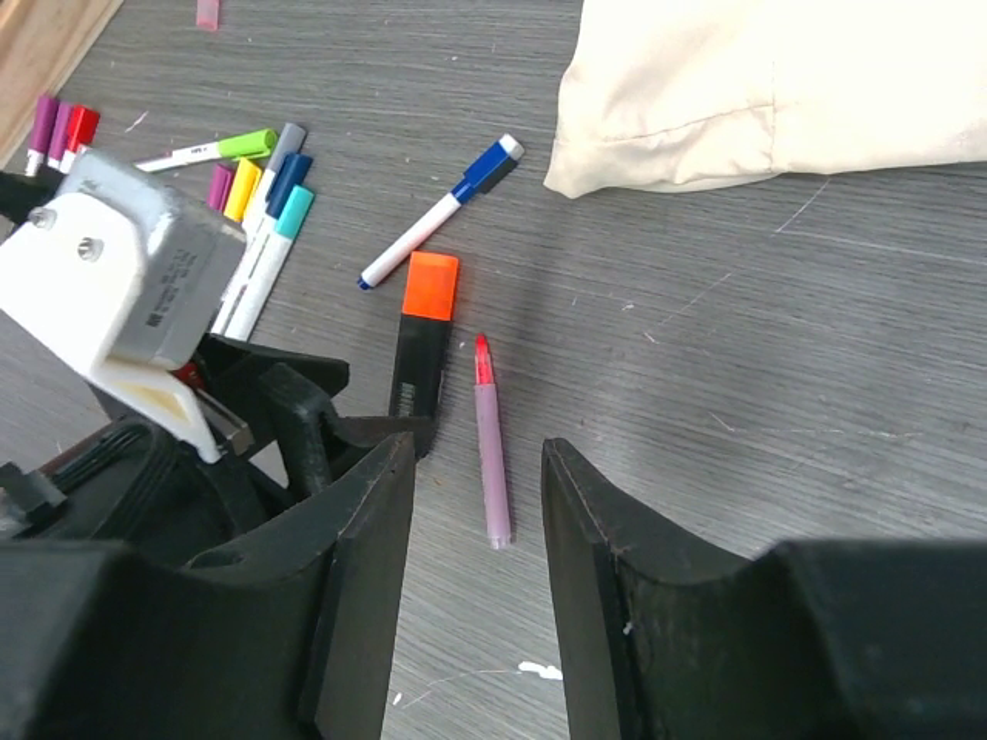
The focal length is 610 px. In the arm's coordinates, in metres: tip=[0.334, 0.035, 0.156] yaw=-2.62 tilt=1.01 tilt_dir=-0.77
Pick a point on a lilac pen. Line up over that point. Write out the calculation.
Lilac pen: at (488, 417)
Going straight down, the gripper lands at: (604, 438)
Offset right in the image ≈ -0.056 m
Offset up in the image ≈ 0.009 m
Image right, in the arm's axes = (cos(yaw), sin(yaw)) = (cos(-2.62), sin(-2.62)) = (-0.867, -0.498)
Image up, in the arm's axes = (-sin(yaw), cos(yaw)) = (0.498, -0.867)
Move = offset right × image right + offset up × image up = -0.056 × (-0.867, -0.498) + 0.009 × (0.498, -0.867) = (0.053, 0.020) m
New position = tip + move = (0.334, 0.035) + (0.053, 0.020) = (0.387, 0.055) m
Length of the move = √(0.053² + 0.020²) = 0.057 m
Lined up already (within 0.02 m)? 0.057 ≥ 0.02, so no
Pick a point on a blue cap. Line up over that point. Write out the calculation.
Blue cap: at (299, 201)
Going straight down, the gripper lands at: (604, 438)
Offset right in the image ≈ -0.174 m
Offset up in the image ≈ 0.135 m
Image right, in the arm's axes = (cos(yaw), sin(yaw)) = (cos(-2.62), sin(-2.62)) = (-0.867, -0.498)
Image up, in the arm's axes = (-sin(yaw), cos(yaw)) = (0.498, -0.867)
Move = offset right × image right + offset up × image up = -0.174 × (-0.867, -0.498) + 0.135 × (0.498, -0.867) = (0.218, -0.030) m
New position = tip + move = (0.334, 0.035) + (0.218, -0.030) = (0.552, 0.005) m
Length of the move = √(0.218² + (-0.030)²) = 0.220 m
Lined up already (within 0.02 m)? 0.220 ≥ 0.02, so no
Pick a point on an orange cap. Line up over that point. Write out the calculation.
Orange cap: at (429, 293)
Going straight down, the gripper lands at: (604, 438)
Offset right in the image ≈ -0.084 m
Offset up in the image ≈ 0.071 m
Image right, in the arm's axes = (cos(yaw), sin(yaw)) = (cos(-2.62), sin(-2.62)) = (-0.867, -0.498)
Image up, in the arm's axes = (-sin(yaw), cos(yaw)) = (0.498, -0.867)
Move = offset right × image right + offset up × image up = -0.084 × (-0.867, -0.498) + 0.071 × (0.498, -0.867) = (0.108, -0.020) m
New position = tip + move = (0.334, 0.035) + (0.108, -0.020) = (0.442, 0.015) m
Length of the move = √(0.108² + (-0.020)²) = 0.110 m
Lined up already (within 0.02 m)? 0.110 ≥ 0.02, so no
